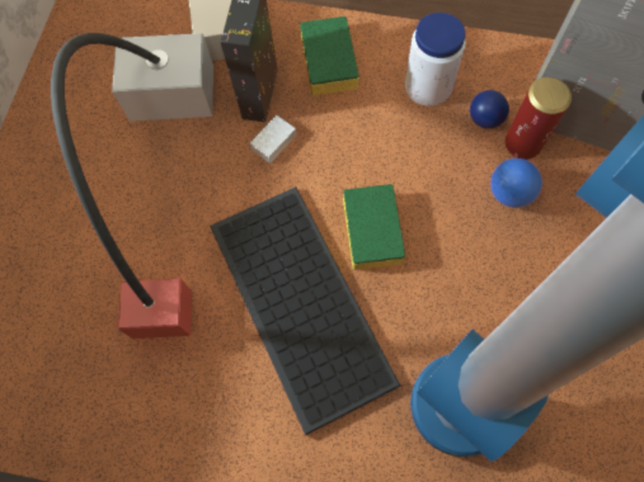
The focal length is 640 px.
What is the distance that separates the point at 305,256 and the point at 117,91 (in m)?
0.34

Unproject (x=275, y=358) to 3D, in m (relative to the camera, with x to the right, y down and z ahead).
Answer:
(-0.059, 0.146, 0.802)

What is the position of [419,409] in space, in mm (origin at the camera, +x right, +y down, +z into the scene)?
(115, 198, 756)

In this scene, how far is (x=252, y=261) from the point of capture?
842 mm

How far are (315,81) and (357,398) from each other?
1.455ft

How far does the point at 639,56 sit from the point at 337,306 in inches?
18.30

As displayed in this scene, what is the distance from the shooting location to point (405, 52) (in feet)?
3.17

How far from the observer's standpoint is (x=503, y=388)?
536 millimetres

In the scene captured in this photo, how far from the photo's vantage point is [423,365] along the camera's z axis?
0.81 metres

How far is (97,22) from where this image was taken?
1000 mm

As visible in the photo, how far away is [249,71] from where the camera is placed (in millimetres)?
811

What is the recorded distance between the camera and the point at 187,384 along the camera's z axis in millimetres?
808

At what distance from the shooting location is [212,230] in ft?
2.83

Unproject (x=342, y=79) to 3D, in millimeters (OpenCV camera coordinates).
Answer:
(29, -234, 913)

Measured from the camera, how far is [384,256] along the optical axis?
0.82 metres

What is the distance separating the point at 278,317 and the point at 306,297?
0.04 m

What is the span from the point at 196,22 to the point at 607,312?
2.443 ft
